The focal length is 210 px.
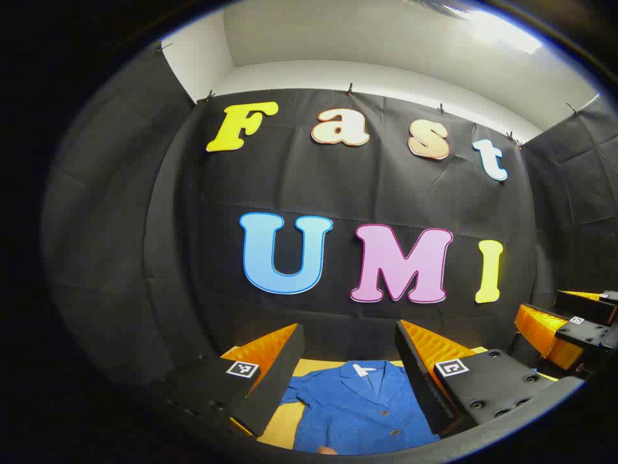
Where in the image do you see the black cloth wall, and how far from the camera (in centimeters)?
(347,193), 69.3 centimeters

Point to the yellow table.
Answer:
(280, 422)

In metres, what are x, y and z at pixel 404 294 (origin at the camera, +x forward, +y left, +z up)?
(0.611, -0.316, -0.244)

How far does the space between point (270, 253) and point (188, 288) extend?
1.392ft

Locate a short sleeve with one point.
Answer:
[296,396]

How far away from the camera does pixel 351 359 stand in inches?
24.22

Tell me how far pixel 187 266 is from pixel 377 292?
752 mm

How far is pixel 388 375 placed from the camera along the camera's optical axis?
0.476 meters

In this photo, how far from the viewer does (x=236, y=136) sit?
794mm

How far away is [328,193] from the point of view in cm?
70.1

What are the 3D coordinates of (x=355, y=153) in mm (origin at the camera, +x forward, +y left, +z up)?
(714, -166, 338)

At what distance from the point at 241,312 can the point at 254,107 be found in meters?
1.022

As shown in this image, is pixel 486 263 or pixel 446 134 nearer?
pixel 486 263

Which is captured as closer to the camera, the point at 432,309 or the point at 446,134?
the point at 432,309

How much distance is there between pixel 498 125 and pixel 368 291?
1398 millimetres

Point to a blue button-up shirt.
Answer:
(354, 406)

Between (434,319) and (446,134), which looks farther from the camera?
(446,134)

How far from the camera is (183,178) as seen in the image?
786 millimetres

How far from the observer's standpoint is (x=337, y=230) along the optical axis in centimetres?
67.8

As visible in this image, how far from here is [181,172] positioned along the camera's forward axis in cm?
78.3

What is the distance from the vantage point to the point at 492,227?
578mm
